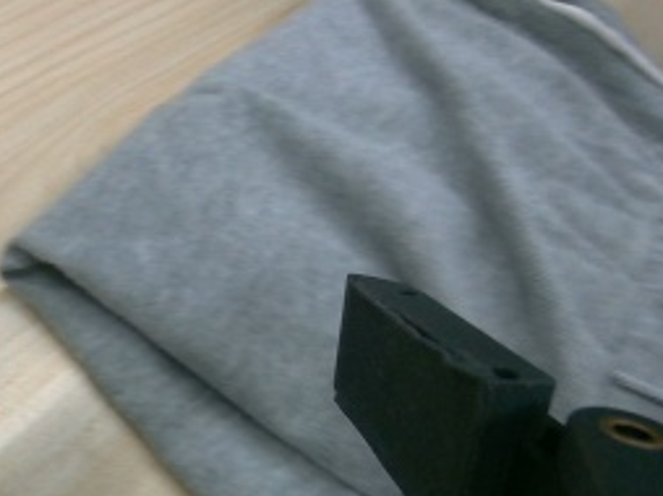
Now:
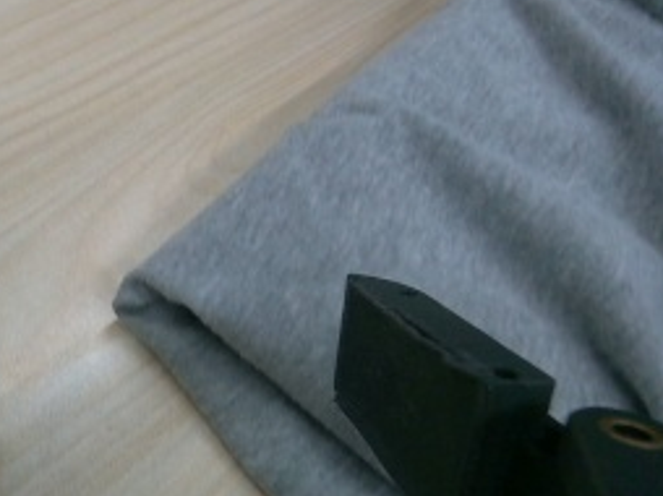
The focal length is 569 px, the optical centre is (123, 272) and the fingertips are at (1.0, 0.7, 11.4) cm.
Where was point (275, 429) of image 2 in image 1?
[138, 368]
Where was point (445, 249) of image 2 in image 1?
[277, 204]
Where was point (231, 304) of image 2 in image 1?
[90, 259]
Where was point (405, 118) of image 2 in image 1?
[245, 96]
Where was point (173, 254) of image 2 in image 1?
[44, 221]
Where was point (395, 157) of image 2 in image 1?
[236, 129]
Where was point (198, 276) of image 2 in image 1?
[63, 237]
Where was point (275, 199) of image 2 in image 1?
[130, 169]
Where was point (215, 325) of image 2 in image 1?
[77, 278]
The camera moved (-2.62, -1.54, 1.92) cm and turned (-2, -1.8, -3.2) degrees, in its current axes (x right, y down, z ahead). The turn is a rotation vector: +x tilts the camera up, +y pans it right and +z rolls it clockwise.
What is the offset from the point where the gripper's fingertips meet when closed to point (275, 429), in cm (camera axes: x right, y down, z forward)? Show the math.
Match in image 1: (138, 368)
Lens distortion: small
With the camera's turn undone = (138, 368) rotated by (2, 1.8, 3.2) degrees = (151, 349)
Parallax in x = 151 - 275 = -124 px
Pixels from centre = 151 - 123 = 28 px
Depth = (focal length * move right - pixels from centre * move ahead) / parallax = (569 * (-2.62) - 28 * 1.92) / (-124) = (-1490.78 - 53.76) / (-124) = -1544.54 / (-124) = 12.5 cm
Right of the camera = (x - centre x) * depth / focal length = (275 - 123) * 12.5 / 569 = 3.3 cm
Down from the camera = (y - centre y) * depth / focal length = (429 - 272) * 12.5 / 569 = 3.4 cm
From the fingertips = (right, down, depth) - fingertips = (3.3, 3.4, 12.5) - (1.0, 0.7, 11.4) = (2.3, 2.7, 1.1) cm
Between the fingers? no
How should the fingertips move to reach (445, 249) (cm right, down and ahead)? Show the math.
Match in image 1: (277, 204)
Lens distortion: small
With the camera's turn undone = (277, 204) rotated by (2, 1.8, 3.2) degrees = (301, 192)
Parallax in x = 301 - 445 = -144 px
Pixels from centre = 301 - 123 = 178 px
Depth = (focal length * move right - pixels from centre * move ahead) / parallax = (569 * (-2.62) - 178 * 1.92) / (-144) = (-1490.78 - 341.76) / (-144) = -1832.54 / (-144) = 12.7 cm
Right of the camera = (x - centre x) * depth / focal length = (445 - 123) * 12.7 / 569 = 7.2 cm
Down from the camera = (y - centre y) * depth / focal length = (249 - 272) * 12.7 / 569 = -0.5 cm
From the fingertips = (right, down, depth) - fingertips = (7.2, -0.5, 12.7) - (1.0, 0.7, 11.4) = (6.2, -1.2, 1.3) cm
Between the fingers? no
